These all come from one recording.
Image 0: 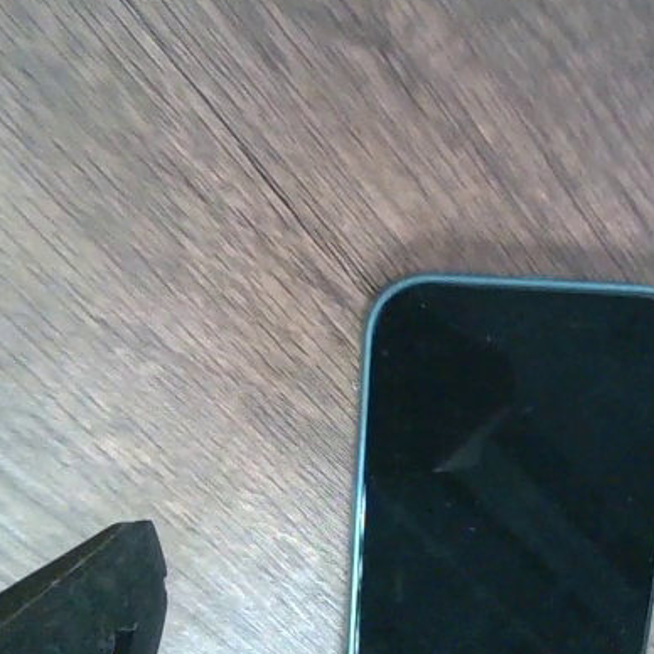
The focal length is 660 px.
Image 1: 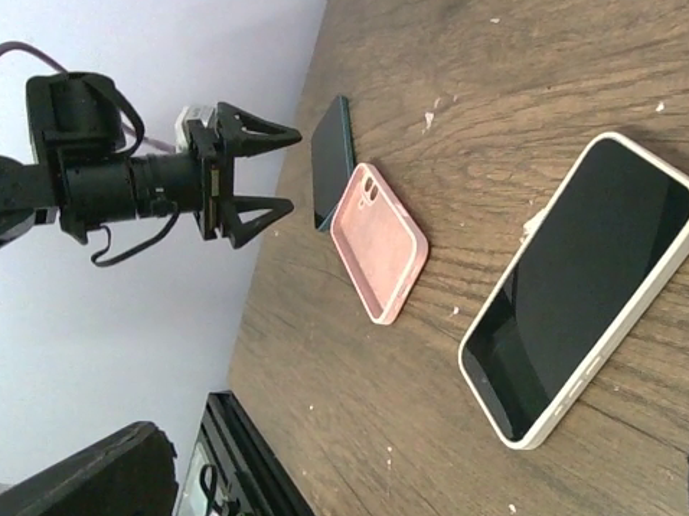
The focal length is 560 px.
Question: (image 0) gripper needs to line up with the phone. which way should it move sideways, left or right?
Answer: right

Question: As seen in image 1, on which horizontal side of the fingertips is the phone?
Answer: right

